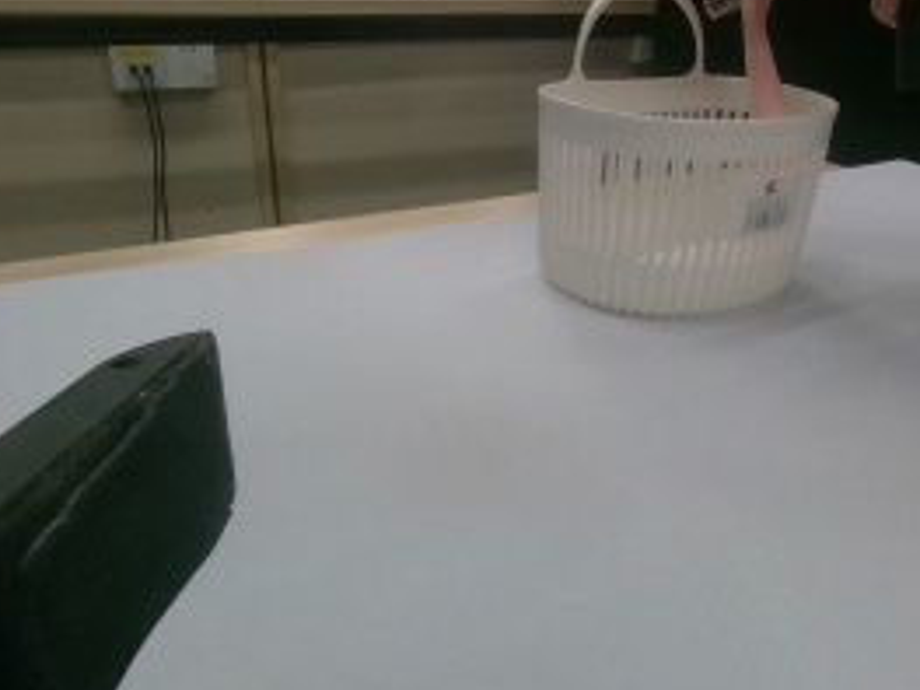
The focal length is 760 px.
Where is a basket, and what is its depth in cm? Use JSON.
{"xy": [673, 176], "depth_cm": 34.9}
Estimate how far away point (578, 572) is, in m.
0.227
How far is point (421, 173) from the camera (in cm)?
166.8
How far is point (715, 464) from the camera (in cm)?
27.8
